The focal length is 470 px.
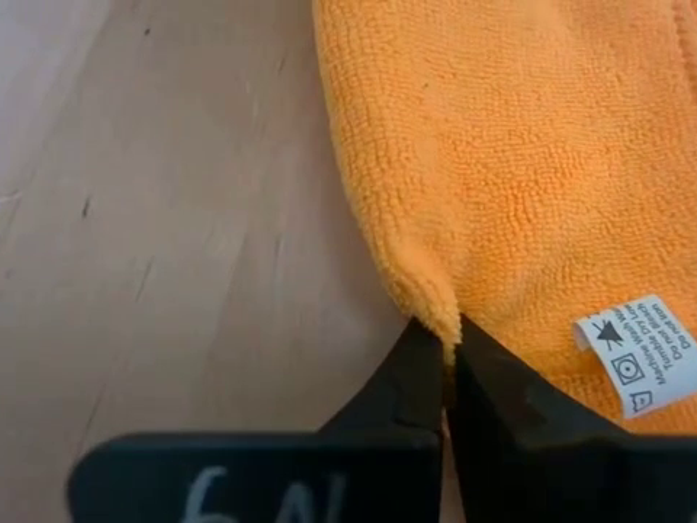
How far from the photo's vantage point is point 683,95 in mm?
134

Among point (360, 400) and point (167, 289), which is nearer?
point (360, 400)

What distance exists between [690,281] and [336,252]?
0.095m

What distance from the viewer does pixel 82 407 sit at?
9.7 cm

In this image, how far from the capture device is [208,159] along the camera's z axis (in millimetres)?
112

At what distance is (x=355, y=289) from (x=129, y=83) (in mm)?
70

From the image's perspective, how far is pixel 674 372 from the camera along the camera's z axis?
0.101 m

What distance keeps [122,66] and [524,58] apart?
10.4 cm

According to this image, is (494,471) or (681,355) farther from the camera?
(681,355)

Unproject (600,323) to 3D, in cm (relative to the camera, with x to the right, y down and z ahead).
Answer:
(6.0, 1.5, 10.8)

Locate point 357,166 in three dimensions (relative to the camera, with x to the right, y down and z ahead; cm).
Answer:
(0.2, -2.2, 10.8)

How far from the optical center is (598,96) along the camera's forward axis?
0.432 ft

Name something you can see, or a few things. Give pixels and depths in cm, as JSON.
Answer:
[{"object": "white care label", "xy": [642, 356], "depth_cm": 10.3}]

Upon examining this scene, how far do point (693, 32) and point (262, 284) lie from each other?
152mm

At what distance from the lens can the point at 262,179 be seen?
113mm

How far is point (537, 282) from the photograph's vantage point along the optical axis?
0.370ft

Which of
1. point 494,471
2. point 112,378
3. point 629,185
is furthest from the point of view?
point 629,185

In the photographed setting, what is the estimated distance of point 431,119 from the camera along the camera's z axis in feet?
0.389
